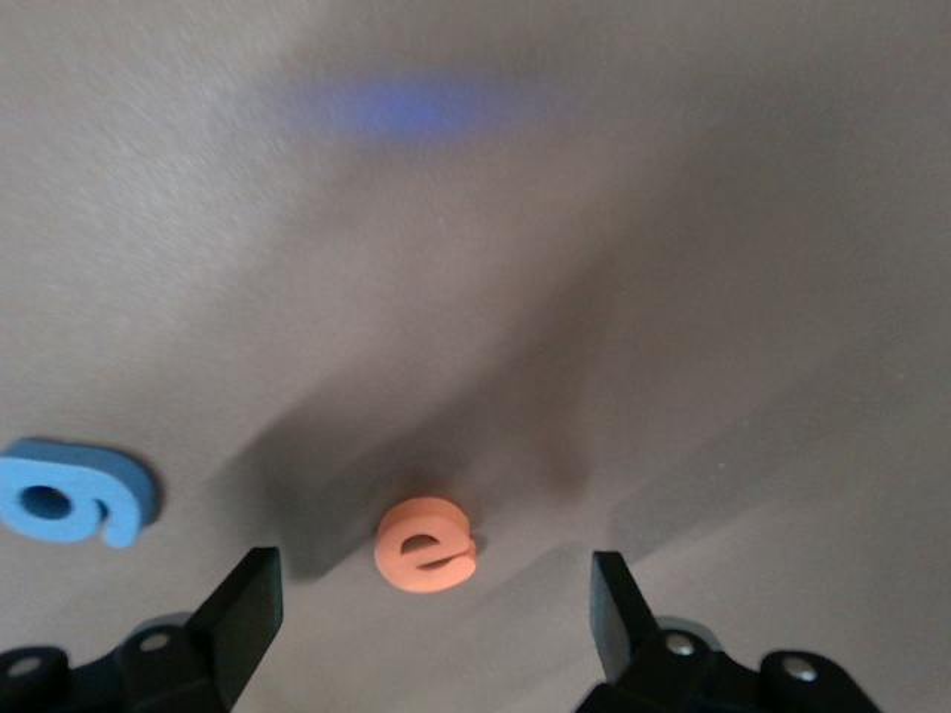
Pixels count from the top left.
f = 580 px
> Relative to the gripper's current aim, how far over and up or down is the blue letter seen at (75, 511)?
Roughly 8.6 centimetres to the left and 2.6 centimetres up.
